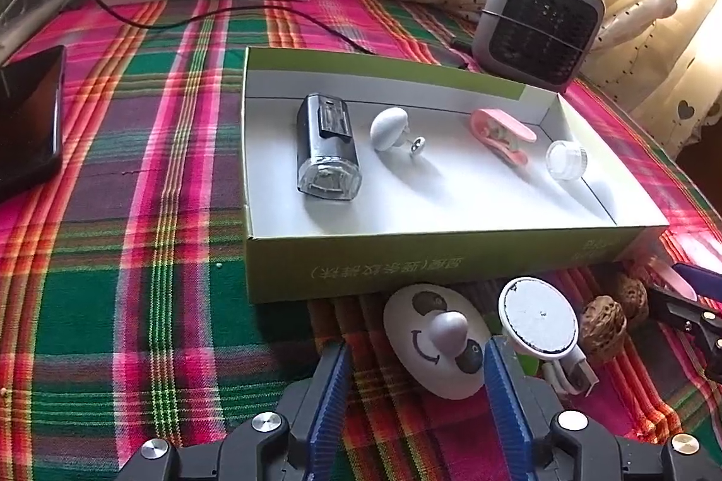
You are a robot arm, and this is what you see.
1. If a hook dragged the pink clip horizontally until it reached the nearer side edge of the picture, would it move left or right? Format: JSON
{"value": "right"}
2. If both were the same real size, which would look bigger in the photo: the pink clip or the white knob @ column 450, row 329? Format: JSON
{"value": "the white knob"}
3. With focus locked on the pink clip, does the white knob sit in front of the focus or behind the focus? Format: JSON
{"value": "in front of the focus"}
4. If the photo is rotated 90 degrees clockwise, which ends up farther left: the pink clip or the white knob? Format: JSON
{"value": "the white knob"}
